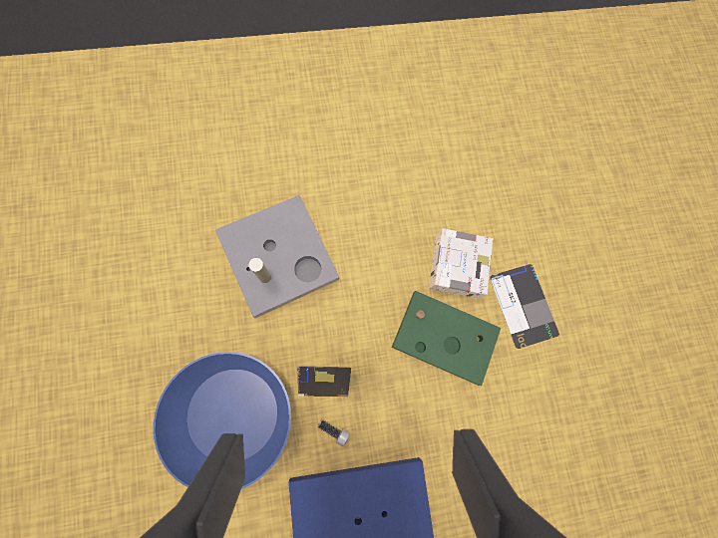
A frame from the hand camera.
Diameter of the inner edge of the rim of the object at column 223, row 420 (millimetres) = 118
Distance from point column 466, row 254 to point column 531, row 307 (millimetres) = 100
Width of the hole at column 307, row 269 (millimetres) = 29
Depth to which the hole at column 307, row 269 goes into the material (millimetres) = 13
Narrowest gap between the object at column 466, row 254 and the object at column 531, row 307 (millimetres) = 11
